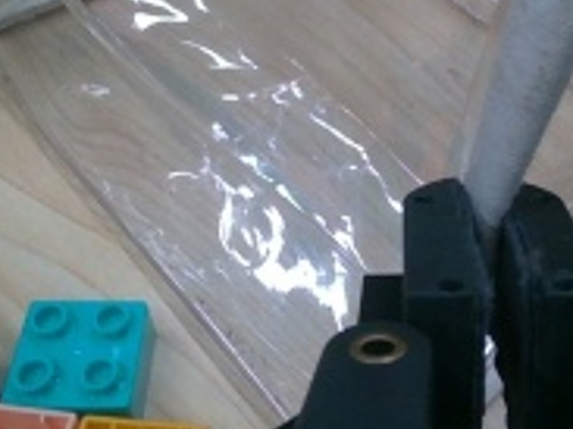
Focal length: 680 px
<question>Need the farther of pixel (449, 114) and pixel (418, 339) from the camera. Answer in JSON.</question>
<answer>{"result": "pixel (449, 114)"}</answer>
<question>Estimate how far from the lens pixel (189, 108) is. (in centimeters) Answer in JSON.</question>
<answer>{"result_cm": 27.9}</answer>
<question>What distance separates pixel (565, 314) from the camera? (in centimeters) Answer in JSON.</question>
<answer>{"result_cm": 7.6}</answer>
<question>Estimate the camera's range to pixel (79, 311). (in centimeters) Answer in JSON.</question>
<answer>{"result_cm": 21.0}</answer>
